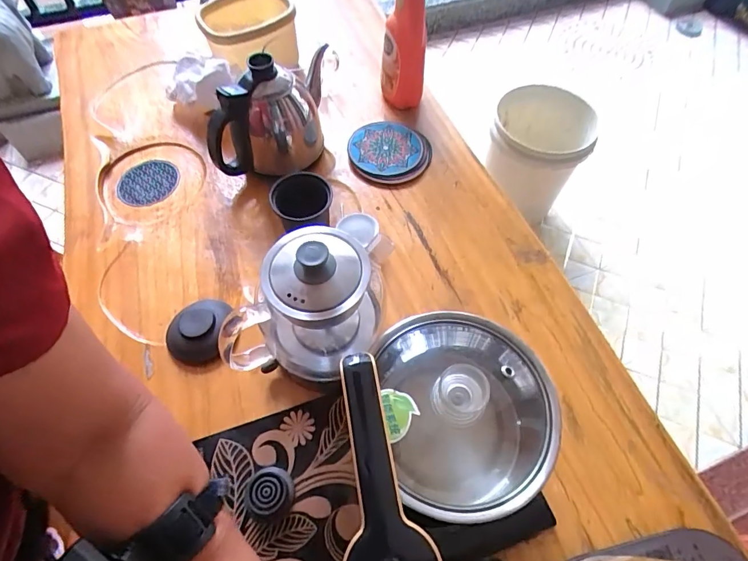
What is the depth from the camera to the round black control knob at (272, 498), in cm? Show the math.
Opposite edges: (270, 466), (270, 523)
Actual span across the view ≈ 5.4 cm
Apparent span = 523 - 466 = 57 px
Focal length ≈ 430 px
Depth = focal length * actual span / apparent span = 430 * 5.4 / 57 = 40.7 cm
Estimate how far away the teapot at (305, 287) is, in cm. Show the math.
Opposite edges: (222, 322), (380, 322)
Actual span across the view ≈ 15.3 cm
Apparent span = 380 - 222 = 158 px
Depth = focal length * actual span / apparent span = 430 * 15.3 / 158 = 41.6 cm
